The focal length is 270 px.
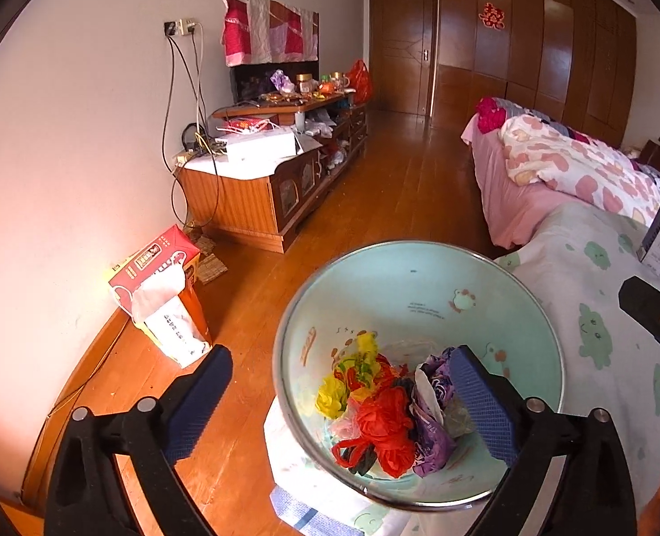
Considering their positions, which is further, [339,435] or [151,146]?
[151,146]

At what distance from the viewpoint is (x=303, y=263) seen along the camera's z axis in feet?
3.639

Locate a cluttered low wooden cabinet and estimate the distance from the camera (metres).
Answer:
[273, 166], 0.854 metres

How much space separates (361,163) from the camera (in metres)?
1.863

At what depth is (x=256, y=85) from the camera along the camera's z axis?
3.670 feet

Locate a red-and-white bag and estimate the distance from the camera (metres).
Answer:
[162, 291], 0.711 metres

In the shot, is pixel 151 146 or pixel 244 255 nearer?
pixel 151 146

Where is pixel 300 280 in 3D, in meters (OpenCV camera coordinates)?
(-0.114, 0.049, 1.045)

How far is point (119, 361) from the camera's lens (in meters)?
0.760

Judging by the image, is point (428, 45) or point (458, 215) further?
point (428, 45)

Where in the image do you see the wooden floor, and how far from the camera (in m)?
(385,180), 1.676 m

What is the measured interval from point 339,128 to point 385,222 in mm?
634

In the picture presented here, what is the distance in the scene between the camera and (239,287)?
1.024 meters

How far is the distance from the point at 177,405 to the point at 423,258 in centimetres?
24.0

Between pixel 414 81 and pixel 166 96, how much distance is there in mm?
3337

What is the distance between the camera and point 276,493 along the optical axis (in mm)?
274

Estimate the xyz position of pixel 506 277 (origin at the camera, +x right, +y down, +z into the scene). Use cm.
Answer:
(15.9, 0.8, 21.2)

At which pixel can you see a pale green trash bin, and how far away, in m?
[429, 269], 0.262 m

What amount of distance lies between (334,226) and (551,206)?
0.940 meters

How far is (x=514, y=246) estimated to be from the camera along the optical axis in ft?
2.436

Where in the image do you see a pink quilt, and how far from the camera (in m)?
(563,166), 0.618 m

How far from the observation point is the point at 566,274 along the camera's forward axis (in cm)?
19.5
